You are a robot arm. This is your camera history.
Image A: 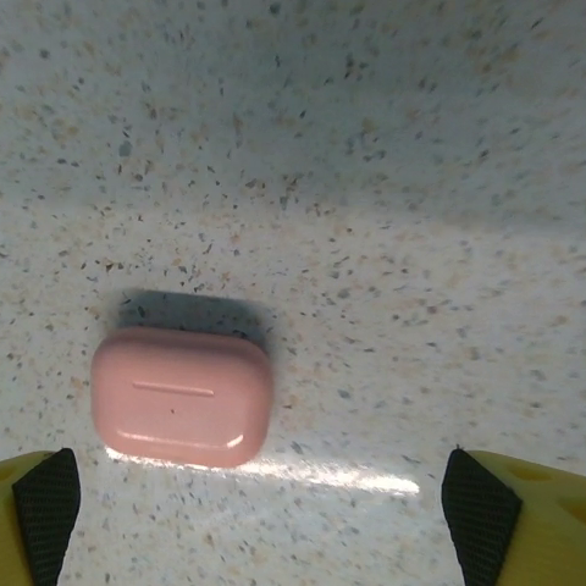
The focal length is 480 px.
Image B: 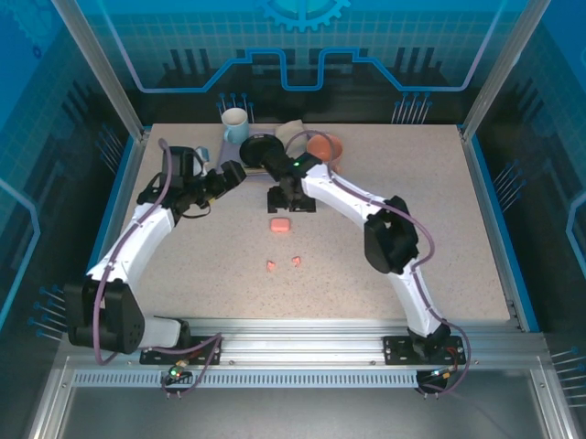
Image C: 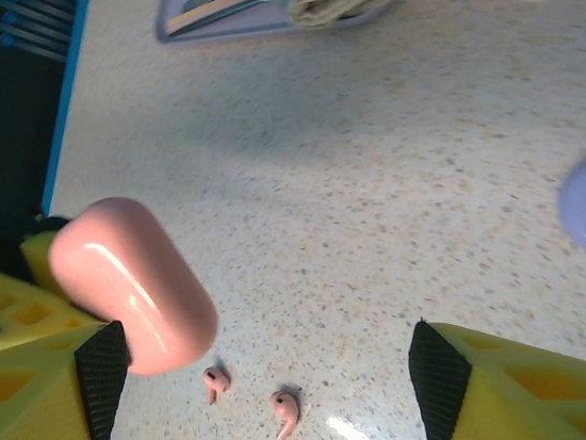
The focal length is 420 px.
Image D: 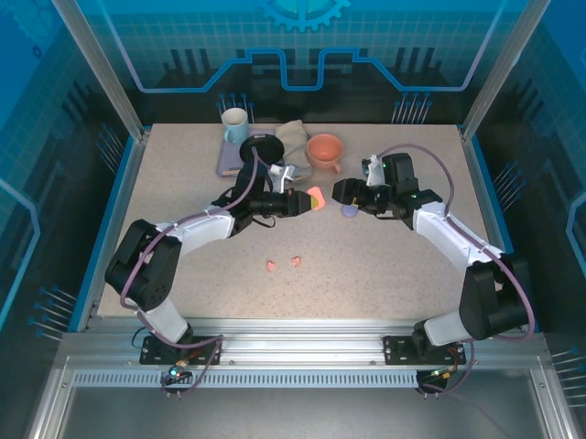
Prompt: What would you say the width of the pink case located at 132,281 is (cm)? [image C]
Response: 3.2 centimeters

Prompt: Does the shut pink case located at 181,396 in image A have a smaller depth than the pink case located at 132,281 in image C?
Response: No

